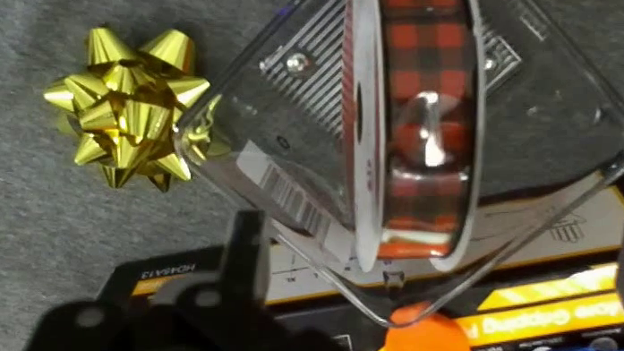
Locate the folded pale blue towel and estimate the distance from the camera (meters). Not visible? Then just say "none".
none

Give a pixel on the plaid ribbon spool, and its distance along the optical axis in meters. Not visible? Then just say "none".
(430, 41), 0.155 m

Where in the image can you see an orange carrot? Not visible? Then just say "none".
none

